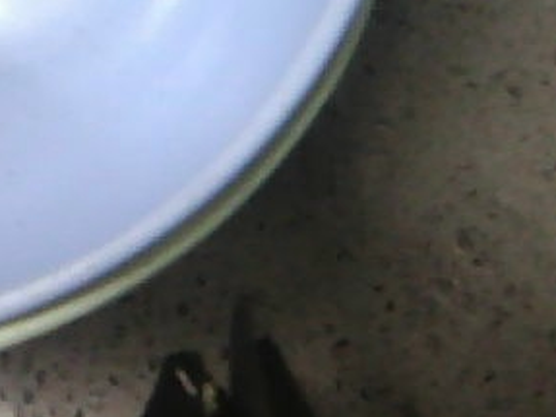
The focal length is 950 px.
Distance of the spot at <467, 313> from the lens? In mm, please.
around 162 millimetres

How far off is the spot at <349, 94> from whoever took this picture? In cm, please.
around 17.2 centimetres

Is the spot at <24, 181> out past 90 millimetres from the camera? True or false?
true

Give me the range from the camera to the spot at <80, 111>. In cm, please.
around 14.5 centimetres

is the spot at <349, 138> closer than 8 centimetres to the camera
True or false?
false

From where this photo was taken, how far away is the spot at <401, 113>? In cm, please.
around 17.1 centimetres

